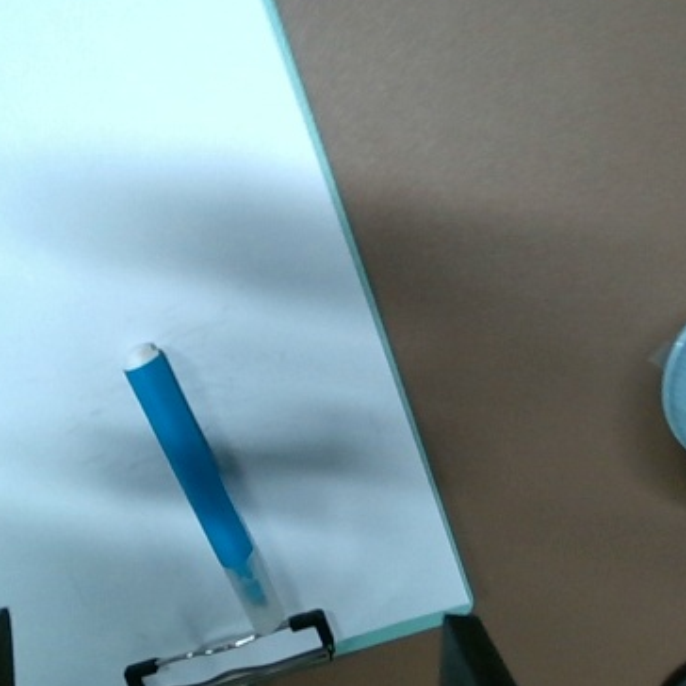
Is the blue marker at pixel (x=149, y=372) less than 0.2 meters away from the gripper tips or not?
Yep
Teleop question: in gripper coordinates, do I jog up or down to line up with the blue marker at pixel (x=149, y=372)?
Up
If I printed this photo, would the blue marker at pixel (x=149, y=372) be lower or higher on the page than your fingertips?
Higher
